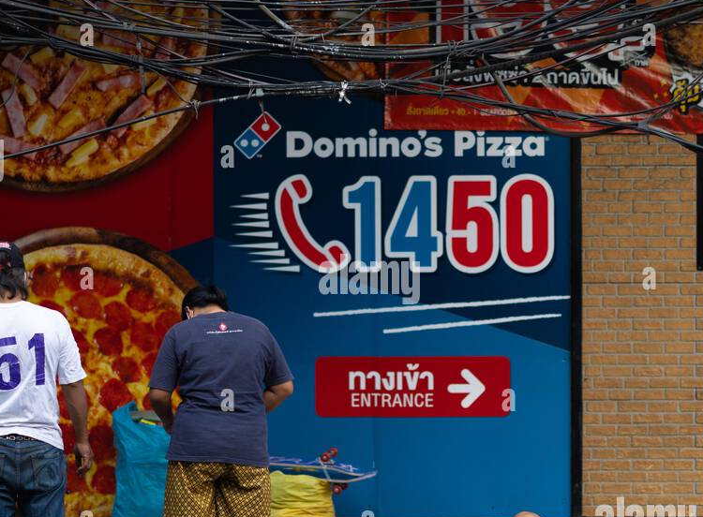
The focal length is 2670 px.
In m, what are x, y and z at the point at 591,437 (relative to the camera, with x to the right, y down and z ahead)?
(1.78, 1.33, 19.71)

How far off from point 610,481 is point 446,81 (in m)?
5.79

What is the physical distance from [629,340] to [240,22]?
6.20 meters

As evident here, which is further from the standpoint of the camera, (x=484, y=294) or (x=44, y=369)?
(x=484, y=294)

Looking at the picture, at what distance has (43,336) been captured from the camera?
13.4 m

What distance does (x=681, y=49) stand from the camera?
18698 mm

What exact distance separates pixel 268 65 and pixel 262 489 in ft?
21.3

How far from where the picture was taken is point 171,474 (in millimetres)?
13702

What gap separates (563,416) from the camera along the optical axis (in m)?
19.7

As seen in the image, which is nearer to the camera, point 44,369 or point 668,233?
point 44,369

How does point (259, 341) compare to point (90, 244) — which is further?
point (90, 244)

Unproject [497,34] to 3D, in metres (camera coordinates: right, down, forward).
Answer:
(0.98, -1.51, 18.00)

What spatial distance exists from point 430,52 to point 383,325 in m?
5.43

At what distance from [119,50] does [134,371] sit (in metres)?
2.41

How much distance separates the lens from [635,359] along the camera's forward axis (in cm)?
1968

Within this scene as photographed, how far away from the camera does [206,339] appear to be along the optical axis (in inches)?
535

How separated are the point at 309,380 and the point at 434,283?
118 cm

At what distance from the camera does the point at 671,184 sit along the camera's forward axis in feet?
64.2

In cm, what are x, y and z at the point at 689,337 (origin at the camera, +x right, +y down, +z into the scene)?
(249, 58, 1963)

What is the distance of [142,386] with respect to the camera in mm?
19837

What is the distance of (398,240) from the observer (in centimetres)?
1974
